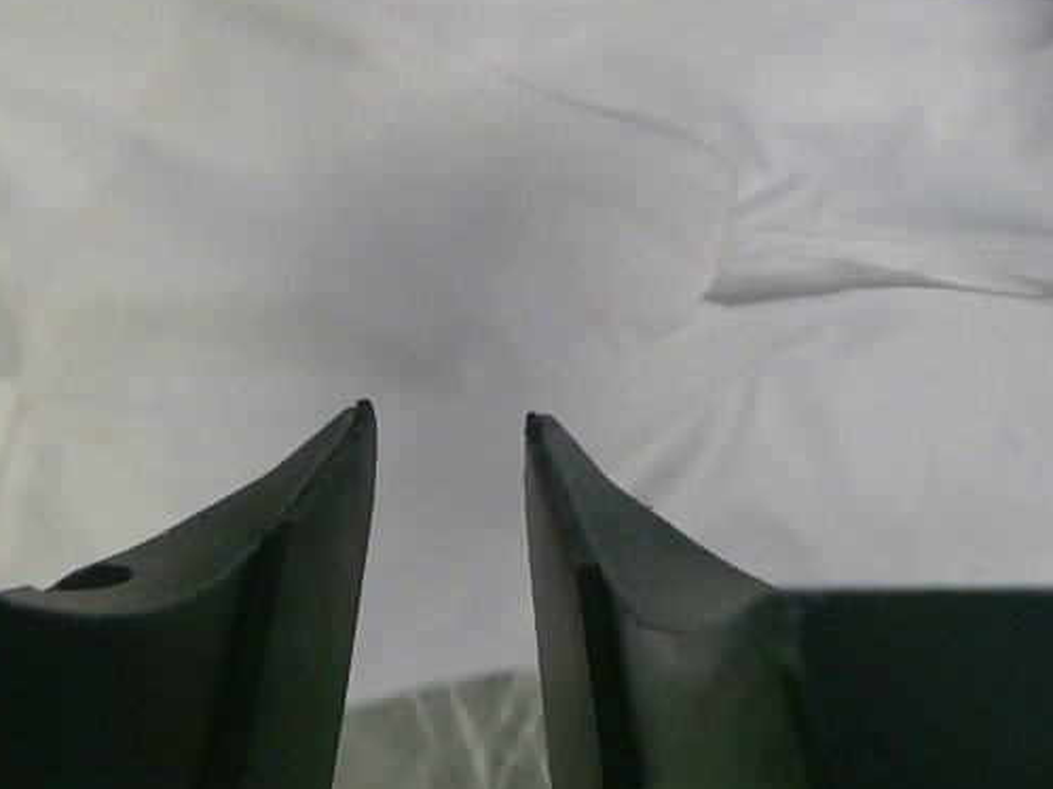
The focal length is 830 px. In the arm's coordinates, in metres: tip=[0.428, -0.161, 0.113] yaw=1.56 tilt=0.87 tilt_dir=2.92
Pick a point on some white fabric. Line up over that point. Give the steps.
White fabric: at (810, 240)
Where the gripper would land: (379, 376)
Gap right in the image ≈ 0.146 m
Gap up in the image ≈ 0.046 m
Image right, in the arm's axes = (cos(yaw), sin(yaw)) = (cos(1.56), sin(1.56)) = (0.011, 1.000)
Image up, in the arm's axes = (-sin(yaw), cos(yaw)) = (-1.000, 0.011)
Move = gap right · image right + gap up · image up = 0.146 · (0.011, 1.000) + 0.046 · (-1.000, 0.011) = (-0.044, 0.147) m
Goal = tip + move = (0.428, -0.161) + (-0.044, 0.147) = (0.384, -0.014) m
Distance to move = √((-0.044)² + 0.147²) = 0.153 m
Lined up before the move (within 0.02 m)? 0.153 ≥ 0.02, so no
